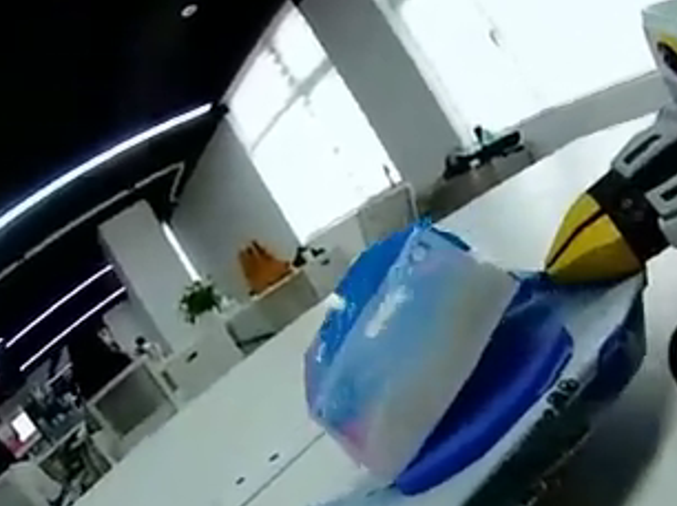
How far is the spot at pixel (113, 436) from me, looking through this camera? (Unit: meters) Number only.
2.28
In this photo, does the spot at pixel (155, 89) lie less than 3 meters from the point the shot was taken from? Return a boolean.
false
I want to know how far the spot at pixel (357, 383) is from the spot at pixel (113, 436). (Unit: meters) Number only.
2.63
The spot at pixel (167, 306) and the spot at pixel (357, 383): which one is nearer to the camera?
spot at pixel (357, 383)
How far off is the spot at pixel (332, 65) from whoever took this picture? (Unit: meters) Number only.
3.48
How far away does the spot at pixel (178, 151) sit from the point where this was shot? (Unit: meters) Number only.
5.54
depth of the spot at pixel (167, 157)
(Unit: meters) Number only.
5.52
